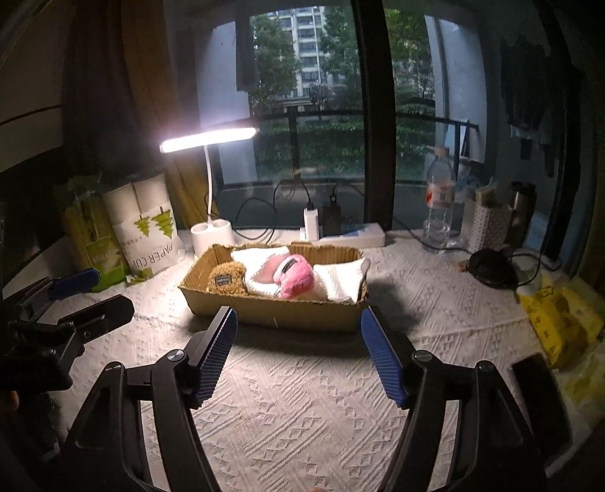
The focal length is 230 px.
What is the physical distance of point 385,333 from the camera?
0.090m

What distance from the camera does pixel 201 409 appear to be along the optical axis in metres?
0.204

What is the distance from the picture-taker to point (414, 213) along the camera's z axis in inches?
23.67

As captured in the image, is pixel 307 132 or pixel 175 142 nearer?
pixel 175 142

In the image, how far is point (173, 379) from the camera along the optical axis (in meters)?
0.061

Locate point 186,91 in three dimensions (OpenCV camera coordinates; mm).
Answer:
(-300, -416, 466)

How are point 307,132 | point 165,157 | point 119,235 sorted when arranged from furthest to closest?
point 307,132
point 165,157
point 119,235

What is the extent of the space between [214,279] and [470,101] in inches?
95.28

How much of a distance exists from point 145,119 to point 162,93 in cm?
7.5

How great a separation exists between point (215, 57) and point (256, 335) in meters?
0.695

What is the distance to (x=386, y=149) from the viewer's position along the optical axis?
51.0cm

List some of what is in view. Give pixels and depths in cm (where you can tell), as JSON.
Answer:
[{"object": "lit white desk lamp", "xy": [211, 235], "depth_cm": 47.6}, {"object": "shallow cardboard box", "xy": [280, 312], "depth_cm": 28.8}, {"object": "dark phone", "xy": [541, 397]}, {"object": "water bottle", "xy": [438, 204]}]

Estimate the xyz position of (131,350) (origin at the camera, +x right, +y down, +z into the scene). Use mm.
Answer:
(-262, 160, 268)

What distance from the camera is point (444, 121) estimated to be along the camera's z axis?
1615 millimetres

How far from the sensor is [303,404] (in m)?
0.214

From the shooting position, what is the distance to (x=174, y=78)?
403 millimetres

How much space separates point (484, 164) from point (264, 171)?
2.045 metres

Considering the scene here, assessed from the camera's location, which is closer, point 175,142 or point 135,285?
point 175,142
